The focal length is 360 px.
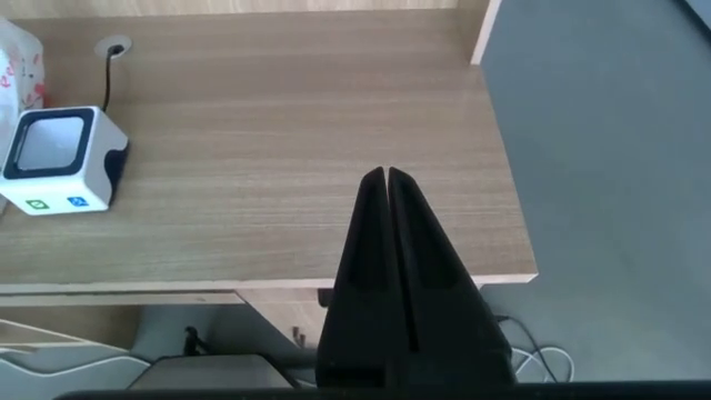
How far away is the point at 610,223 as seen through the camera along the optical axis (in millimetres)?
1273

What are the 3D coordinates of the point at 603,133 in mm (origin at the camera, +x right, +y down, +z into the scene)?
(1011, -263, 1470)

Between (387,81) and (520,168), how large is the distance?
1018 millimetres

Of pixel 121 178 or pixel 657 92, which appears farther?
pixel 657 92

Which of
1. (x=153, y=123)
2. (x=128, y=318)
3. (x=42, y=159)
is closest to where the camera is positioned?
(x=42, y=159)

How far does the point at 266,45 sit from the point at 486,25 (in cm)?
33.6

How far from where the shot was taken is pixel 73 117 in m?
0.420

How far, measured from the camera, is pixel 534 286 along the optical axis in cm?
115.3

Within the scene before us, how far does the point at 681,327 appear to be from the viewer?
109.4 centimetres

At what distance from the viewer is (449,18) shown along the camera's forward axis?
0.612 meters

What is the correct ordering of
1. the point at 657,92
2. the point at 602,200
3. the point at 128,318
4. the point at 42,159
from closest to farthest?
the point at 42,159
the point at 128,318
the point at 602,200
the point at 657,92

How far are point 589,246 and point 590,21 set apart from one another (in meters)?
1.302

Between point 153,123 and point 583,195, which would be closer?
point 153,123

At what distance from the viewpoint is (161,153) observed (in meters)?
0.474

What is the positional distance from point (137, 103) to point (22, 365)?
100.7 cm

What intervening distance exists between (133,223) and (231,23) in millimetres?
383

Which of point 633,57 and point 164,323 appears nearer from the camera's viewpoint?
point 164,323

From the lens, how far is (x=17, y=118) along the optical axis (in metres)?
0.433

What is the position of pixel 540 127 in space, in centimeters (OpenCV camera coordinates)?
(75.6, -29.1, 147.8)

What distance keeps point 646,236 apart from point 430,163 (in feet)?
3.982

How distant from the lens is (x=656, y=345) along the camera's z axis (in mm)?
1067

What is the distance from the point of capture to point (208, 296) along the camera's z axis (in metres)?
0.500

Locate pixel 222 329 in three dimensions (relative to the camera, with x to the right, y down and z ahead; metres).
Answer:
(-0.384, 0.381, 1.057)
